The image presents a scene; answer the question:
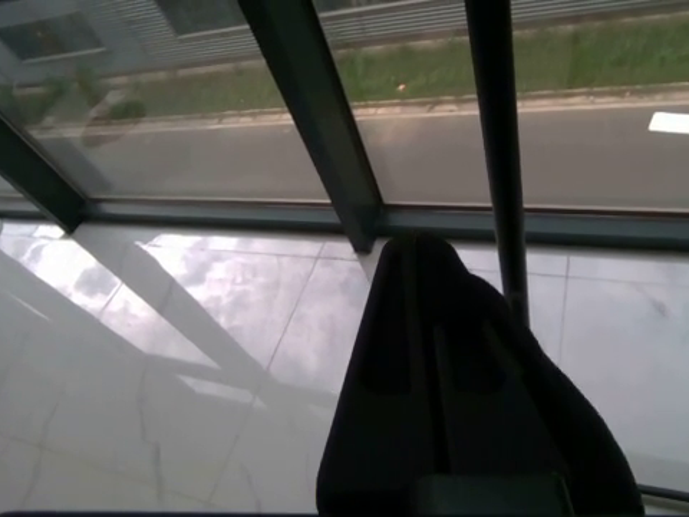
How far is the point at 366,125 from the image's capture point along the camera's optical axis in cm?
129.9

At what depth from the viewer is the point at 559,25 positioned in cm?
91.7

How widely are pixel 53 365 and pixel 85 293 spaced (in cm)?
28.3

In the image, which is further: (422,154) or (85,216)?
(85,216)

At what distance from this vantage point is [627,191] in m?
1.168

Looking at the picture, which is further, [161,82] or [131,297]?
[131,297]

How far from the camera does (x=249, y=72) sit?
1245 millimetres

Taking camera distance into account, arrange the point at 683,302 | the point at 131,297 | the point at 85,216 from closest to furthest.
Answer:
1. the point at 683,302
2. the point at 131,297
3. the point at 85,216

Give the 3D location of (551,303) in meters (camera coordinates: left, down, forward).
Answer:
(-0.540, 0.118, 1.188)

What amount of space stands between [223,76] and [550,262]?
1028mm

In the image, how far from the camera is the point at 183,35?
3.988 ft

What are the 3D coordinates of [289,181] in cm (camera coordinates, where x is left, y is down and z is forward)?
(18.3, -25.4, 155.3)

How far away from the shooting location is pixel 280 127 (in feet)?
4.489

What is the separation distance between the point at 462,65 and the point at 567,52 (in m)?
0.221

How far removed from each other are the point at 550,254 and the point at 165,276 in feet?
4.173

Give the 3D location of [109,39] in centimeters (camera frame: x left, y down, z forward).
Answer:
(64.2, -60.1, 131.1)

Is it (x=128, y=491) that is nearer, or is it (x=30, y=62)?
(x=128, y=491)

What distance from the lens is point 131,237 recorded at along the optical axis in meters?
1.876

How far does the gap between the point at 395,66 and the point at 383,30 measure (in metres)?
0.089

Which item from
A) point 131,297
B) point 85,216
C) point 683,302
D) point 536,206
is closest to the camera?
point 683,302

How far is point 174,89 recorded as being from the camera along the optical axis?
4.538ft

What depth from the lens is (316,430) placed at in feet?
3.867

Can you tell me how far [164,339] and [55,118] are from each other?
898 millimetres
